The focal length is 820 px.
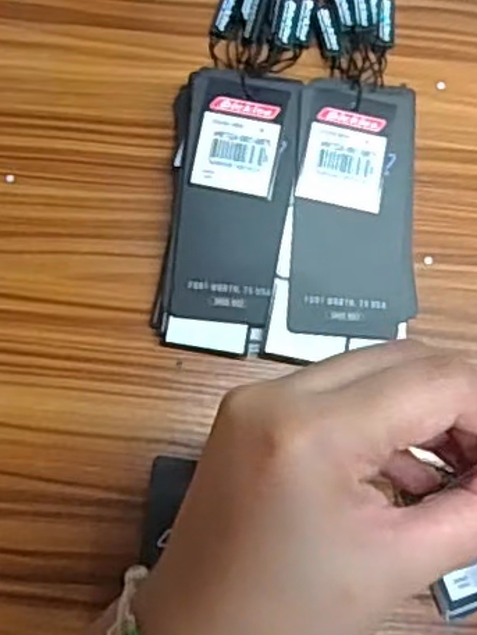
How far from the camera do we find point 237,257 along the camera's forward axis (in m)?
0.355

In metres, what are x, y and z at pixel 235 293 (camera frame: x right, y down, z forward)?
(-0.001, -0.011, 0.354)

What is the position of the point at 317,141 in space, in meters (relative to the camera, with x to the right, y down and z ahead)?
(0.035, -0.078, 0.355)

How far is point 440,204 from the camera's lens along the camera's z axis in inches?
14.84

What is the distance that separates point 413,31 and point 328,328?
0.159 metres

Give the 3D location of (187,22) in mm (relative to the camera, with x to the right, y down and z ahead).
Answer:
(-26, -146, 395)

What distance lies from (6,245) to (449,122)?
0.708ft

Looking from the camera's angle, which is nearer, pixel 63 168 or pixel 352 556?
pixel 352 556

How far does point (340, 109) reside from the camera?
357 mm

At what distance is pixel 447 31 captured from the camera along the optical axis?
1.299ft

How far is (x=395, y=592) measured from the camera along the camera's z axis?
0.687 ft

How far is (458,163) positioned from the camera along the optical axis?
15.01 inches

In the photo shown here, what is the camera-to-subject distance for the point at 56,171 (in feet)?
1.238

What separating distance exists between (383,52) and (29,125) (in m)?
0.173

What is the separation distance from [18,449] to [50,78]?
0.176m

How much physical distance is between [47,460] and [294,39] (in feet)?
0.743

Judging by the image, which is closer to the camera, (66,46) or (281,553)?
(281,553)

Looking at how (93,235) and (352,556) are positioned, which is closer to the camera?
(352,556)

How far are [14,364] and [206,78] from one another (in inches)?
5.97

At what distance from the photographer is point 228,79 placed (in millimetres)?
358

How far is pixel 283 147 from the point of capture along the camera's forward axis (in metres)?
0.354
